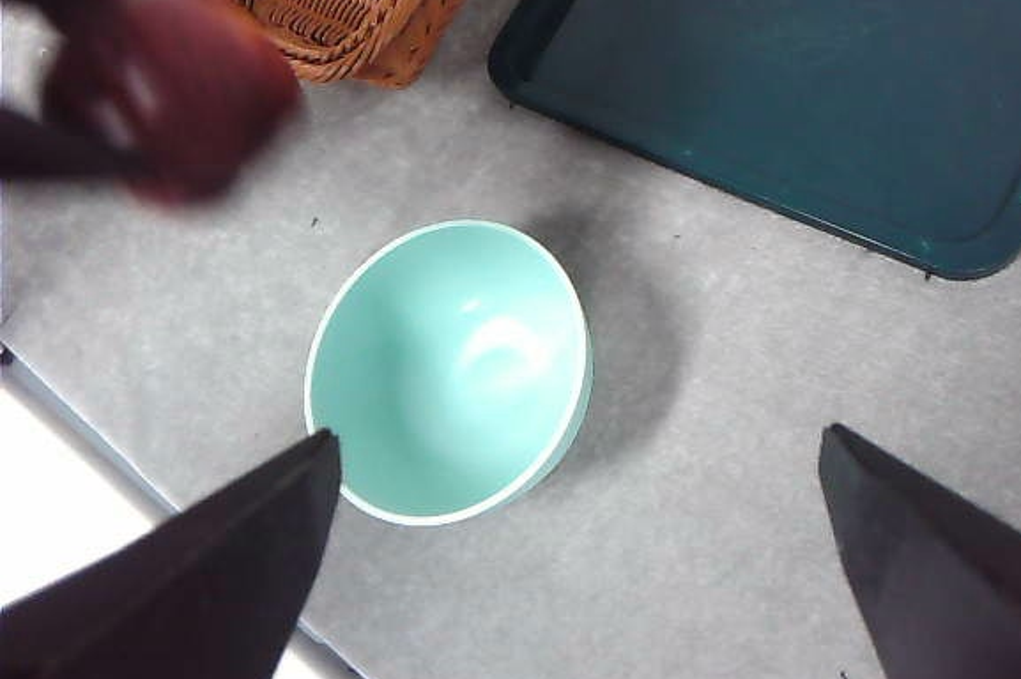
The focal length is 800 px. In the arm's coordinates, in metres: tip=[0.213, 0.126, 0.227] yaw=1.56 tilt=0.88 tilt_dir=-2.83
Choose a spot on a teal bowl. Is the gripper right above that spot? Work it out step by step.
Teal bowl: pixel (450, 373)
Spot straight below the gripper: (775, 569)
Offset right in the image ≈ -0.136 m
Offset up in the image ≈ 0.085 m
Image right, in the arm's axes = (cos(yaw), sin(yaw)) = (cos(1.56), sin(1.56)) = (0.011, 1.000)
Image up, in the arm's axes = (-sin(yaw), cos(yaw)) = (-1.000, 0.011)
Move = offset right * image right + offset up * image up = -0.136 * (0.011, 1.000) + 0.085 * (-1.000, 0.011) = (-0.086, -0.135) m
Target = tip + move = (0.213, 0.126) + (-0.086, -0.135) = (0.127, -0.009) m
Length of the move = sqrt((-0.086)^2 + (-0.135)^2) = 0.160 m
Lined up (within 0.02 m)? 0.160 >= 0.02, so no
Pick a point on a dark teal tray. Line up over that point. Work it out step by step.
Dark teal tray: pixel (875, 64)
Spot straight below the gripper: (775, 569)
Offset right in the image ≈ 0.065 m
Offset up in the image ≈ 0.205 m
Image right, in the arm's axes = (cos(yaw), sin(yaw)) = (cos(1.56), sin(1.56)) = (0.011, 1.000)
Image up, in the arm's axes = (-sin(yaw), cos(yaw)) = (-1.000, 0.011)
Move = offset right * image right + offset up * image up = 0.065 * (0.011, 1.000) + 0.205 * (-1.000, 0.011) = (-0.204, 0.067) m
Target = tip + move = (0.213, 0.126) + (-0.204, 0.067) = (0.009, 0.193) m
Length of the move = sqrt((-0.204)^2 + 0.067^2) = 0.215 m
Lined up already (within 0.02 m)? 0.215 >= 0.02, so no
